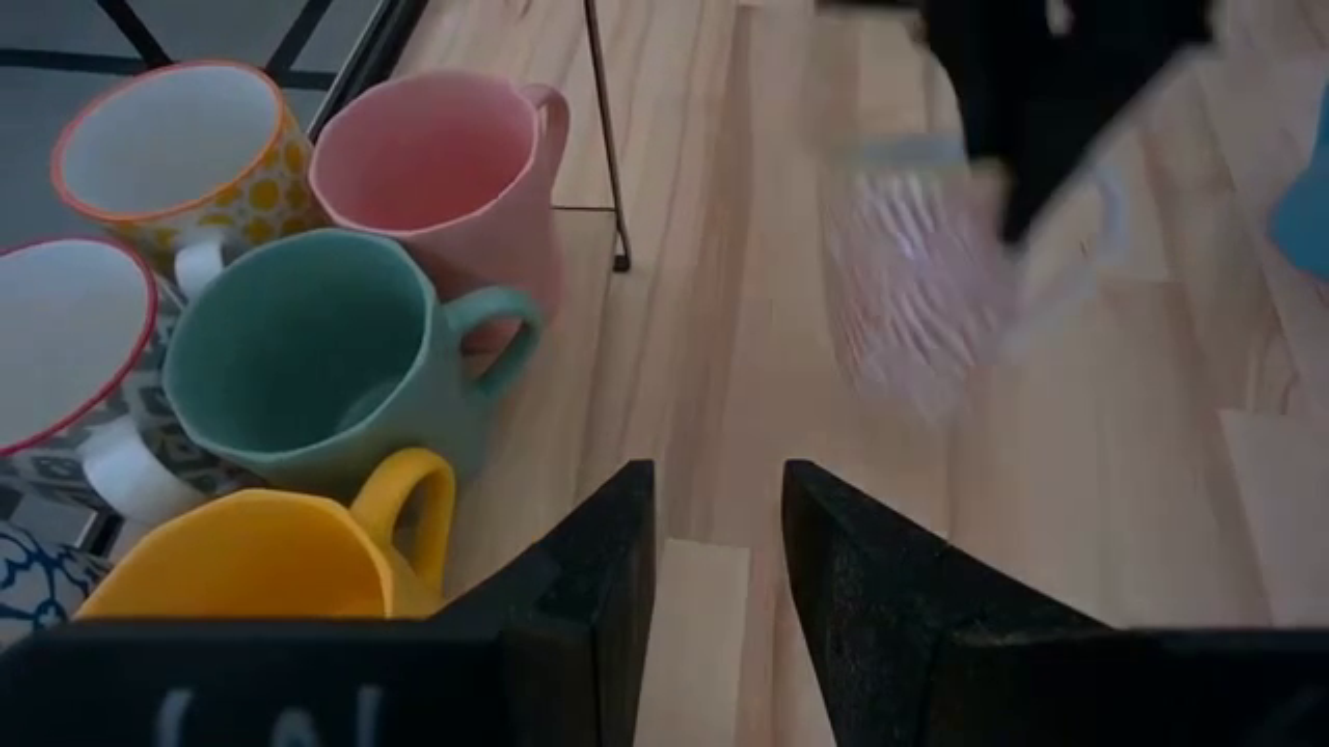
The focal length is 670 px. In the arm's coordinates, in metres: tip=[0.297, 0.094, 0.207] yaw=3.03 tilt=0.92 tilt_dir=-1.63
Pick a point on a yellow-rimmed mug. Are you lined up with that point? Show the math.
Yellow-rimmed mug: at (275, 552)
Where the gripper would land if it went straight down: (731, 689)
Offset right in the picture: about -0.142 m
Offset up in the picture: about 0.024 m
Picture right, in the arm's axes = (cos(yaw), sin(yaw)) = (cos(3.03), sin(3.03)) = (-0.994, 0.111)
Picture up, in the arm's axes = (-sin(yaw), cos(yaw)) = (-0.111, -0.994)
Move = offset right * picture right + offset up * picture up = -0.142 * (-0.994, 0.111) + 0.024 * (-0.111, -0.994) = (0.138, -0.040) m
Target = tip + move = (0.297, 0.094) + (0.138, -0.040) = (0.435, 0.054) m
Distance to move = sqrt(0.138^2 + (-0.040)^2) = 0.144 m
Lined up (within 0.02 m)? 0.144 >= 0.02, so no
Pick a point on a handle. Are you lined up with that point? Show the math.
Handle: at (412, 467)
Where the gripper would land if it went straight down: (731, 689)
Offset right in the picture: about -0.099 m
Offset up in the picture: about 0.048 m
Picture right, in the arm's axes = (cos(yaw), sin(yaw)) = (cos(3.03), sin(3.03)) = (-0.994, 0.111)
Picture up, in the arm's axes = (-sin(yaw), cos(yaw)) = (-0.111, -0.994)
Move = offset right * picture right + offset up * picture up = -0.099 * (-0.994, 0.111) + 0.048 * (-0.111, -0.994) = (0.093, -0.059) m
Target = tip + move = (0.297, 0.094) + (0.093, -0.059) = (0.390, 0.035) m
Distance to move = sqrt(0.093^2 + (-0.059)^2) = 0.110 m
Lined up (within 0.02 m)? 0.110 >= 0.02, so no
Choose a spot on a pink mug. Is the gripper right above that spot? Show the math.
Pink mug: at (441, 148)
Where the gripper would land if it went straight down: (731, 689)
Offset right in the picture: about -0.113 m
Offset up in the picture: about 0.195 m
Picture right, in the arm's axes = (cos(yaw), sin(yaw)) = (cos(3.03), sin(3.03)) = (-0.994, 0.111)
Picture up, in the arm's axes = (-sin(yaw), cos(yaw)) = (-0.111, -0.994)
Move = offset right * picture right + offset up * picture up = -0.113 * (-0.994, 0.111) + 0.195 * (-0.111, -0.994) = (0.091, -0.206) m
Target = tip + move = (0.297, 0.094) + (0.091, -0.206) = (0.388, -0.112) m
Distance to move = sqrt(0.091^2 + (-0.206)^2) = 0.225 m
Lined up (within 0.02 m)? 0.225 >= 0.02, so no
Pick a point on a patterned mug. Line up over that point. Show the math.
Patterned mug: at (181, 152)
Where the gripper would land if it went straight down: (731, 689)
Offset right in the picture: about -0.208 m
Offset up in the picture: about 0.174 m
Picture right, in the arm's axes = (cos(yaw), sin(yaw)) = (cos(3.03), sin(3.03)) = (-0.994, 0.111)
Picture up, in the arm's axes = (-sin(yaw), cos(yaw)) = (-0.111, -0.994)
Move = offset right * picture right + offset up * picture up = -0.208 * (-0.994, 0.111) + 0.174 * (-0.111, -0.994) = (0.187, -0.196) m
Target = tip + move = (0.297, 0.094) + (0.187, -0.196) = (0.484, -0.102) m
Distance to move = sqrt(0.187^2 + (-0.196)^2) = 0.271 m
Lined up already (within 0.02 m)? 0.271 >= 0.02, so no
